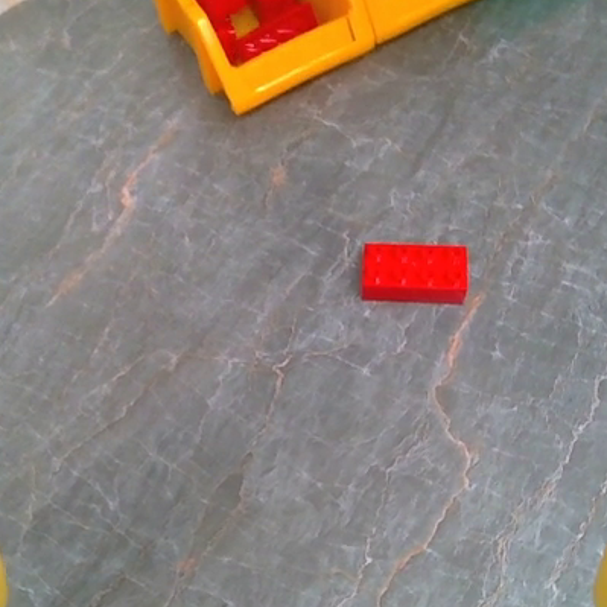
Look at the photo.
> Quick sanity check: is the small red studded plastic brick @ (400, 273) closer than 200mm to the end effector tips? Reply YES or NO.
NO.
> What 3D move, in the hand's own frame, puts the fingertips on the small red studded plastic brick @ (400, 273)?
Right 62mm, down 49mm, forward 280mm.
